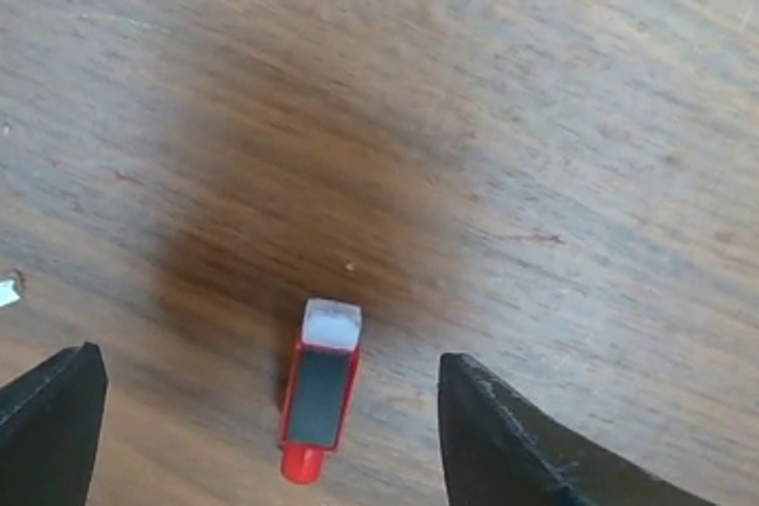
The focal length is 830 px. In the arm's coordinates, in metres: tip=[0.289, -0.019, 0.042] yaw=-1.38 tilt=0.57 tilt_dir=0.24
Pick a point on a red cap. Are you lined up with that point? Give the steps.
Red cap: at (302, 462)
Where the gripper would land: (277, 311)
Gap right in the image ≈ 0.006 m
Gap up in the image ≈ -0.031 m
Image right, in the arm's axes = (cos(yaw), sin(yaw)) = (cos(-1.38), sin(-1.38)) = (0.190, -0.982)
Image up, in the arm's axes = (-sin(yaw), cos(yaw)) = (0.982, 0.190)
Move = gap right × image right + gap up × image up = 0.006 × (0.190, -0.982) + (-0.031) × (0.982, 0.190) = (-0.029, -0.012) m
Goal = tip + move = (0.289, -0.019) + (-0.029, -0.012) = (0.260, -0.031) m
Length of the move = √((-0.029)² + (-0.012)²) = 0.031 m
Lined up (within 0.02 m)? 0.031 ≥ 0.02, so no
